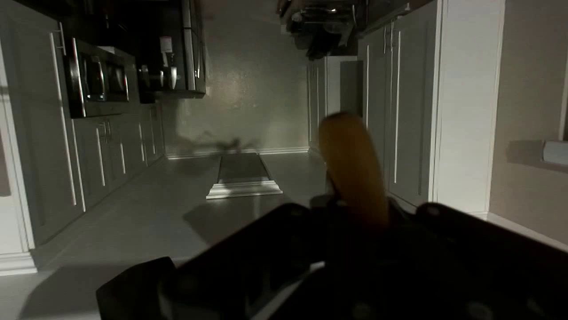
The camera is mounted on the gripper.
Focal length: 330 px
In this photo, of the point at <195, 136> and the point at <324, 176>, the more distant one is the point at <195, 136>.
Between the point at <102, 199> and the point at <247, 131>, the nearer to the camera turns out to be the point at <102, 199>.
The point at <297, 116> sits 3.93 m from the camera.
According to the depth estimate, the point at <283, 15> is 3.59 m from the camera.
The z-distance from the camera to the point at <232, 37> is 3.62 m.
